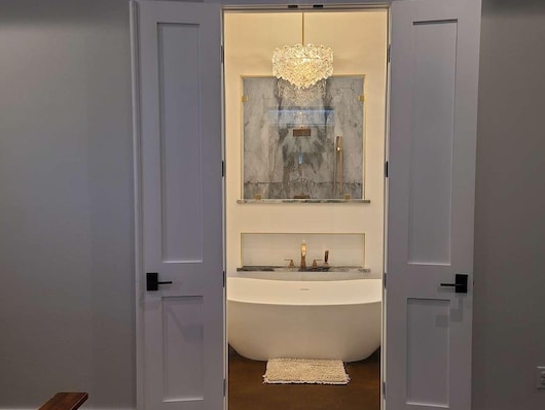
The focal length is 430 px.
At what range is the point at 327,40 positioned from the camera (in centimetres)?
409

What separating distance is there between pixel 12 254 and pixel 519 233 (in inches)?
112

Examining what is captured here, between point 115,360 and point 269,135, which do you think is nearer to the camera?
point 115,360

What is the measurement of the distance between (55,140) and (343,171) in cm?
253

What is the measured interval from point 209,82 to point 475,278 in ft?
5.90

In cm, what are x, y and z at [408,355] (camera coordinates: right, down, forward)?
(73, 81, 227)

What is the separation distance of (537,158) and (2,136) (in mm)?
2958

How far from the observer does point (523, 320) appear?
2328mm

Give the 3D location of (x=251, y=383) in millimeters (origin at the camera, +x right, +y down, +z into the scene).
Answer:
(-153, 1306, 3132)

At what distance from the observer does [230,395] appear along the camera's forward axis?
2.97 metres

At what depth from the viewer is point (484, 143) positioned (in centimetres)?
231

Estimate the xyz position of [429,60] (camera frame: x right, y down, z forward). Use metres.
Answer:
(0.80, -0.74, 2.19)

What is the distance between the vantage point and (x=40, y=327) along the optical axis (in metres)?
2.51

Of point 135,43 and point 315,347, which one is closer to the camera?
point 135,43

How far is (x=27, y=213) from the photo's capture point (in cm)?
250

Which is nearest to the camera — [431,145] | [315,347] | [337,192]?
[431,145]

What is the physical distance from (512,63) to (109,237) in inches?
95.0

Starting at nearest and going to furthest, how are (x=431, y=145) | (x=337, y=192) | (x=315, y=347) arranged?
(x=431, y=145), (x=315, y=347), (x=337, y=192)

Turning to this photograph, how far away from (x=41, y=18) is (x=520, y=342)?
3.20 m

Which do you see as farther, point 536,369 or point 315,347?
point 315,347

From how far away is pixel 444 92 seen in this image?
218 cm

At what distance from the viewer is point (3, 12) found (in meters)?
2.45

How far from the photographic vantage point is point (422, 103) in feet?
7.23
